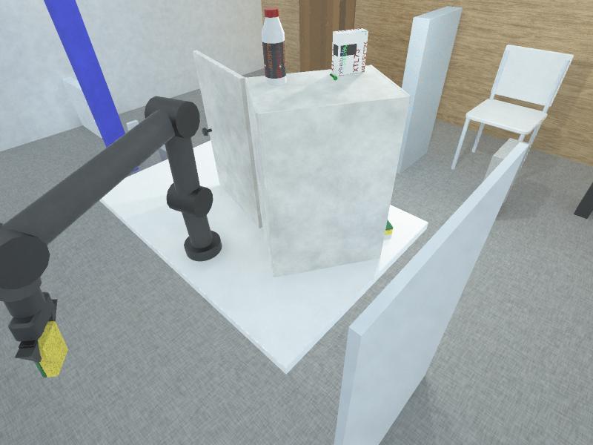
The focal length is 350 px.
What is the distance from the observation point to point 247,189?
1.057m

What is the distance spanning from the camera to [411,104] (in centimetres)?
242.4

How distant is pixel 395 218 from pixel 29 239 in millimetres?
945

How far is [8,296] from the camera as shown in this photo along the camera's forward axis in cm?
52.4

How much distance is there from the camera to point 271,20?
686 millimetres

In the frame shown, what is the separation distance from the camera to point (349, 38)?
75.2cm

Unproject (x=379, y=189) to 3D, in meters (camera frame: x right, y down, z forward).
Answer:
(0.200, -0.079, 0.830)

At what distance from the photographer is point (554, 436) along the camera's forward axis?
1.350m

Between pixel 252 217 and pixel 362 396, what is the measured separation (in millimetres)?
645

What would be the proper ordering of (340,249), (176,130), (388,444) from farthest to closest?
1. (388,444)
2. (340,249)
3. (176,130)

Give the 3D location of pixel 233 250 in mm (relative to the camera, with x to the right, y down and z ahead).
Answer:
(-187, 83, 1035)

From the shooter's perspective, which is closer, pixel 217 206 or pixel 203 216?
pixel 203 216

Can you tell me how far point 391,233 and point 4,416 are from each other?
176.1 cm

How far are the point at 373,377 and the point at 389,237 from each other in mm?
501

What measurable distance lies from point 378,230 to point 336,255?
0.130m

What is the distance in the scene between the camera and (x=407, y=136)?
8.443 ft

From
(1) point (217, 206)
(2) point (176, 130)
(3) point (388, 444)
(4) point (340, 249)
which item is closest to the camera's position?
(2) point (176, 130)

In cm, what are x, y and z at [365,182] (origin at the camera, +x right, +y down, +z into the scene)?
(16.0, -9.2, 80.7)

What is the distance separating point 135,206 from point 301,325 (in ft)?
2.469

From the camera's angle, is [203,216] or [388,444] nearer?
[203,216]

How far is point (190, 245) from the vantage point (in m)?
1.004

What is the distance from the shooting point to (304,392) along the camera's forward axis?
1.503m
